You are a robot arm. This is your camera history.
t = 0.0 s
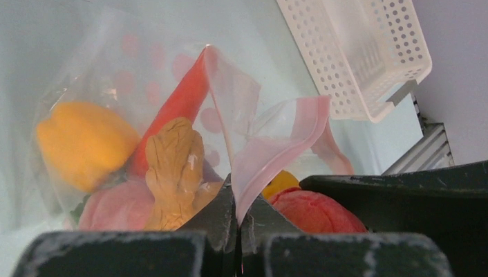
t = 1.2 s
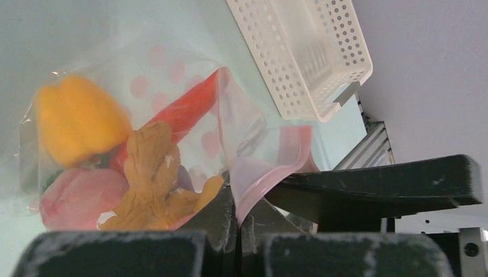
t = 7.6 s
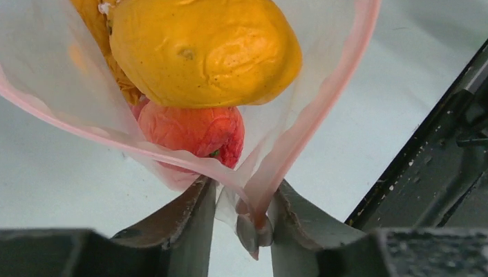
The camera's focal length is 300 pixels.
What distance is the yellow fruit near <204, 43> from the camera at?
~11.5 cm

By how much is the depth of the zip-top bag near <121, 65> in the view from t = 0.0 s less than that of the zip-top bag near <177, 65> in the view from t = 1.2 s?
6.0 cm

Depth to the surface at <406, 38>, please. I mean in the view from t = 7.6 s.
~32.1 cm

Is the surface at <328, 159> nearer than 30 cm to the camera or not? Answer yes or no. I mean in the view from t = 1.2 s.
no

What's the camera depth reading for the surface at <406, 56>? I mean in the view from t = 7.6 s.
~31.8 cm

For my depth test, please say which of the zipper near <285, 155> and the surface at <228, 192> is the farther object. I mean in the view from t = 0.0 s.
the zipper near <285, 155>

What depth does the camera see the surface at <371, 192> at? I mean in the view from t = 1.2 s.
~14.9 cm

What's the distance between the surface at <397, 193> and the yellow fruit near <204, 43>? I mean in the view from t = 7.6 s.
~26.3 cm

